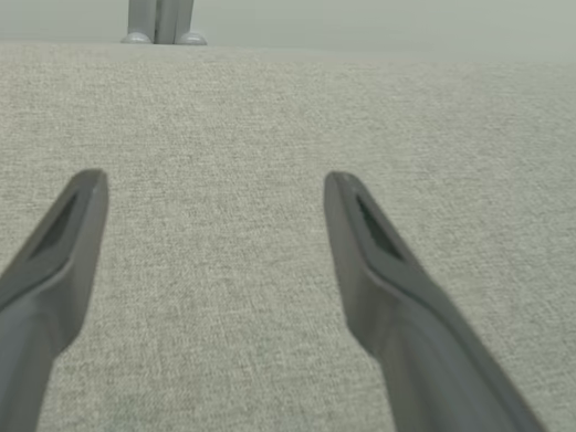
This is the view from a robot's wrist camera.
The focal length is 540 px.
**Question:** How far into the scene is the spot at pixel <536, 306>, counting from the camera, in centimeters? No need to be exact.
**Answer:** 21

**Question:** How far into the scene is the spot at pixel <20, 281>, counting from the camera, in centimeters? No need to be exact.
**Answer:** 7

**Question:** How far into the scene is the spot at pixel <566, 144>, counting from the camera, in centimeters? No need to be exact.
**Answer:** 32

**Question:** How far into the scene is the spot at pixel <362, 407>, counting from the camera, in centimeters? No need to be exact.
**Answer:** 17

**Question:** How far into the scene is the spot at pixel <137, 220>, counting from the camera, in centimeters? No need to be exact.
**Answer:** 19

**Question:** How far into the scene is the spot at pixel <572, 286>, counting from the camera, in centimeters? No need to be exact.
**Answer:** 23

